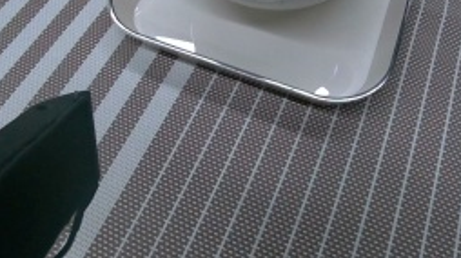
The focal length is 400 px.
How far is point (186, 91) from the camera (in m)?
0.20
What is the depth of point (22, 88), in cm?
20.3
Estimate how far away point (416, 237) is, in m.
0.16
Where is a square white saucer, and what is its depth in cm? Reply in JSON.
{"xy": [316, 51], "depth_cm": 21.0}
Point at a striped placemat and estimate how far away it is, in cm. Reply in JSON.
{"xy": [271, 193], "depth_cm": 17.4}
